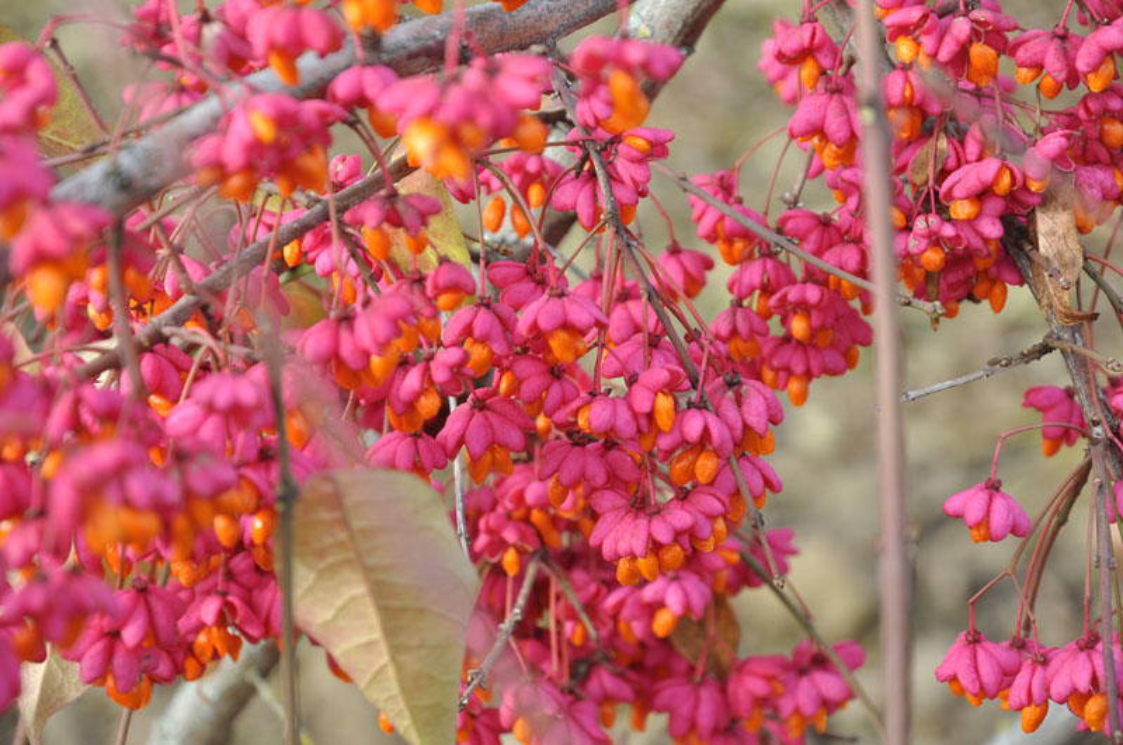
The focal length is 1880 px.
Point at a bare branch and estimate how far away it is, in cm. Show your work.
Location: (503, 632)
Opposite edges: (462, 707), (541, 556)
Size in the image = sqrt((541 - 462)**2 + (707 - 556)**2) = 170 px
Actual size ~ 2.8 cm
Depth = focal length * actual size / size in the image = 1880 * 2.8 / 170 = 31.0 cm
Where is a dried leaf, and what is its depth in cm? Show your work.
Location: (1057, 258)
Opposite edges: (1050, 191), (1064, 324)
Size in the image = sqrt((1064 - 1050)**2 + (324 - 191)**2) = 134 px
Actual size ~ 2.3 cm
Depth = focal length * actual size / size in the image = 1880 * 2.3 / 134 = 32.3 cm
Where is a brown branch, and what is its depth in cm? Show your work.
Location: (240, 270)
Opposite edges: (80, 376), (403, 160)
Size in the image = sqrt((403 - 80)**2 + (376 - 160)**2) = 389 px
Actual size ~ 5.8 cm
Depth = focal length * actual size / size in the image = 1880 * 5.8 / 389 = 28.0 cm
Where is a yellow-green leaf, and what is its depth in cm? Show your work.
Location: (434, 229)
Opposite edges: (426, 171), (434, 268)
Size in the image = sqrt((434 - 426)**2 + (268 - 171)**2) = 97 px
Actual size ~ 1.6 cm
Depth = focal length * actual size / size in the image = 1880 * 1.6 / 97 = 31.0 cm
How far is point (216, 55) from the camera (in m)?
0.253
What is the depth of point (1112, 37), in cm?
30.9
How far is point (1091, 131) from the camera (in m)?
0.327
